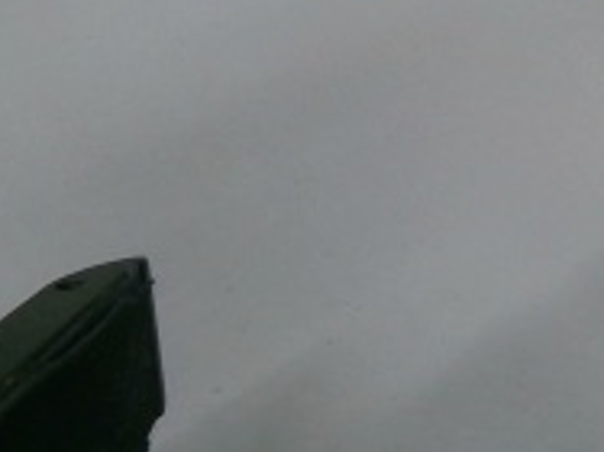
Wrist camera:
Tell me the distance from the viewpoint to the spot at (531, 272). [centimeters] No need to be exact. 13
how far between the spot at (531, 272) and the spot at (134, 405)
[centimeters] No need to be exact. 8
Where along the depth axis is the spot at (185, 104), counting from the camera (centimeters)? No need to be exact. 16
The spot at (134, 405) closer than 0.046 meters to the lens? no
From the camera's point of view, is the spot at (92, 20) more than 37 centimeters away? no
